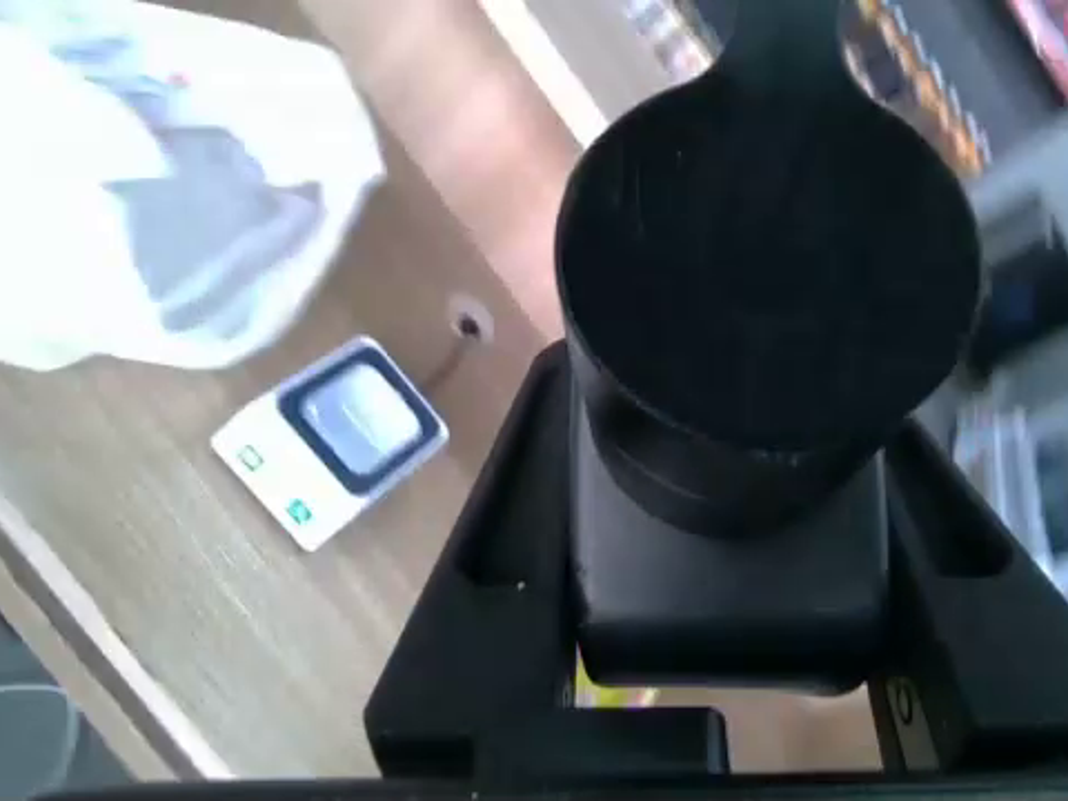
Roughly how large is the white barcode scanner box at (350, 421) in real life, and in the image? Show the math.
Real span ≈ 12.1 cm
Edges: (257, 496), (406, 377)
Span in pixels = √((406 − 257)² + (496 − 377)²) = 191 px
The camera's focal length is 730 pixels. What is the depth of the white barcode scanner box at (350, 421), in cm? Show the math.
Distance = focal length × real span ÷ span in pixels = 730 × 12.1 ÷ 191 = 46.2 cm
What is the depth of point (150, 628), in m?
0.397
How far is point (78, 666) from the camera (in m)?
0.435
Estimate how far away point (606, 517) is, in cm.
8.2
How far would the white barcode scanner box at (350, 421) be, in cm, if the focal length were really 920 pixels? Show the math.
Distance = focal length × real span ÷ span in pixels = 920 × 12.1 ÷ 191 = 58.3 cm
